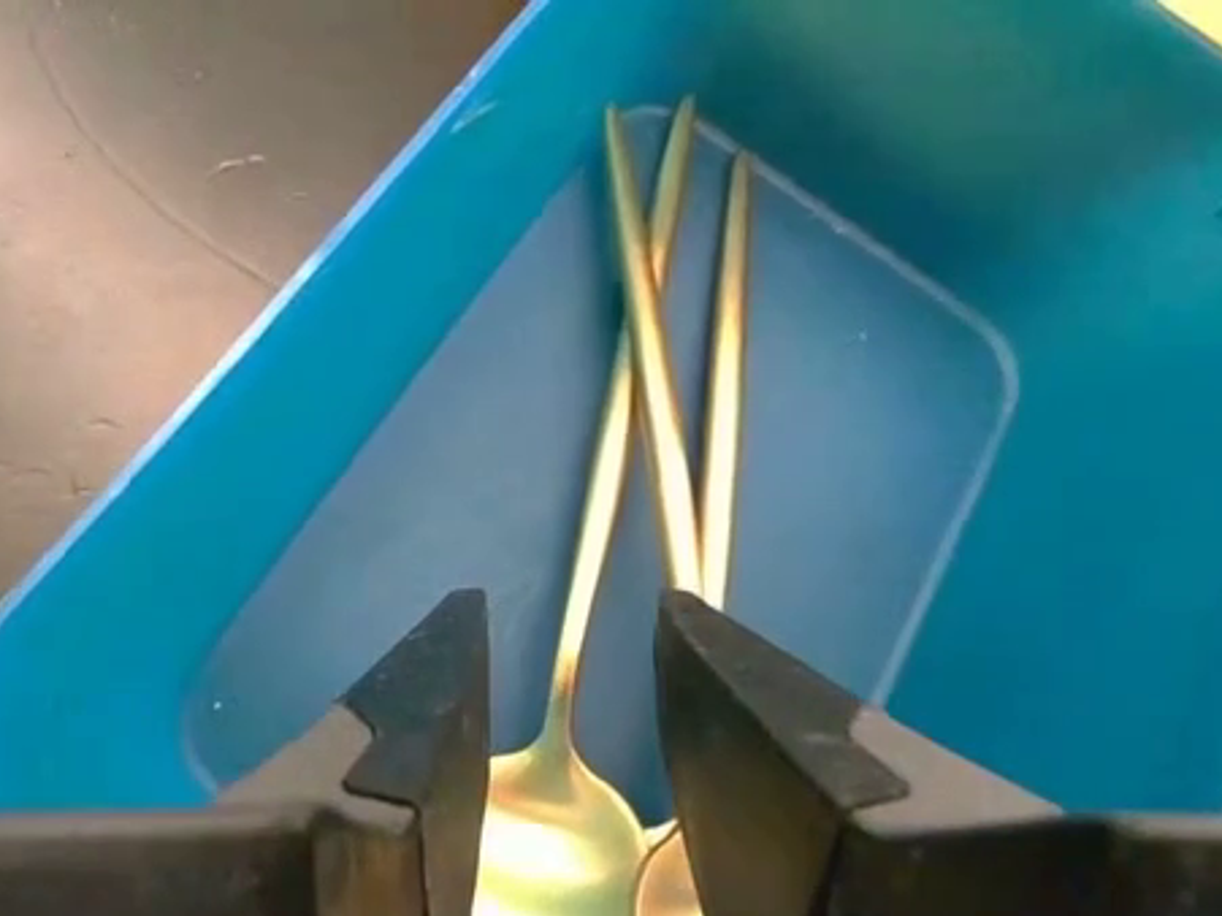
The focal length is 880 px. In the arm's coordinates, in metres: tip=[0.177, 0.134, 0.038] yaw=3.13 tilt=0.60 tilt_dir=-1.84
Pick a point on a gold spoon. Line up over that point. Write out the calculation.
Gold spoon: pixel (562, 830)
Going straight down, the gripper lands at: (502, 652)
Error right in the image ≈ 0.006 m
Error up in the image ≈ -0.028 m
Image right, in the arm's axes = (cos(yaw), sin(yaw)) = (cos(3.13), sin(3.13)) = (-1.000, 0.012)
Image up, in the arm's axes = (-sin(yaw), cos(yaw)) = (-0.012, -1.000)
Move = error right × image right + error up × image up = 0.006 × (-1.000, 0.012) + (-0.028) × (-0.012, -1.000) = (-0.006, 0.028) m
Target = tip + move = (0.177, 0.134) + (-0.006, 0.028) = (0.171, 0.162) m
Distance to move = √((-0.006)² + 0.028²) = 0.029 m
Lined up already (within 0.02 m)? 0.029 ≥ 0.02, so no
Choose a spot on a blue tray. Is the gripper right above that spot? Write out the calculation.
Blue tray: pixel (1049, 424)
Going straight down, the gripper lands at: (502, 652)
Error right in the image ≈ 0.115 m
Error up in the image ≈ 0.047 m
Image right, in the arm's axes = (cos(yaw), sin(yaw)) = (cos(3.13), sin(3.13)) = (-1.000, 0.012)
Image up, in the arm's axes = (-sin(yaw), cos(yaw)) = (-0.012, -1.000)
Move = error right × image right + error up × image up = 0.115 × (-1.000, 0.012) + 0.047 × (-0.012, -1.000) = (-0.116, -0.046) m
Target = tip + move = (0.177, 0.134) + (-0.116, -0.046) = (0.061, 0.088) m
Distance to move = √((-0.116)² + (-0.046)²) = 0.125 m
Lined up (within 0.02 m)? 0.125 ≥ 0.02, so no
